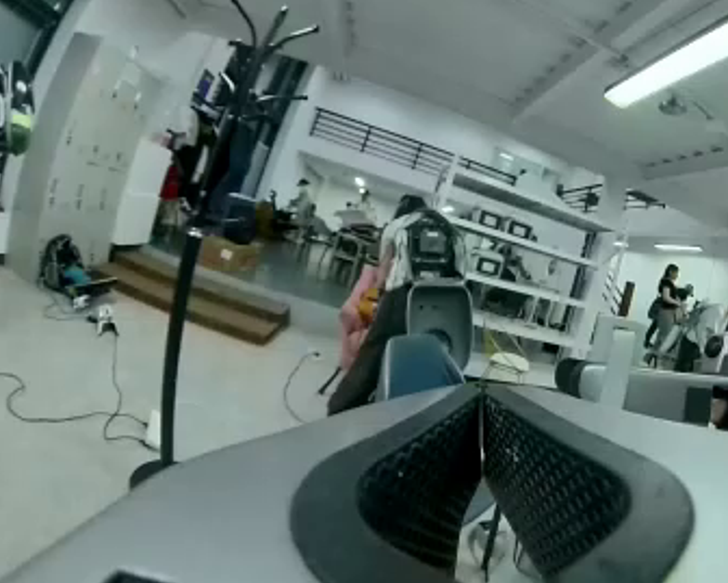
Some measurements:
- Quick one: the coat rack at (185, 282) or the spot at pixel (614, 226), which is farther out from the camera?
- the spot at pixel (614, 226)
- Quick one: the spot at pixel (412, 386) or the spot at pixel (213, 419), which is farther out from the camera?
- the spot at pixel (213, 419)
- Quick one: the spot at pixel (239, 59) or the spot at pixel (670, 31), which is farther out from the camera?
- the spot at pixel (239, 59)
- Quick one: the spot at pixel (720, 81) or the spot at pixel (707, 126), which is farther out from the camera?
- the spot at pixel (707, 126)
- Could you tell me how far apart the spot at pixel (720, 81) and the coat rack at (185, 282) really are in meters?
- approx. 3.24 m
- Length of the straight line joining the spot at pixel (412, 386) and the spot at pixel (614, 226) in meters?
- approx. 2.89 m
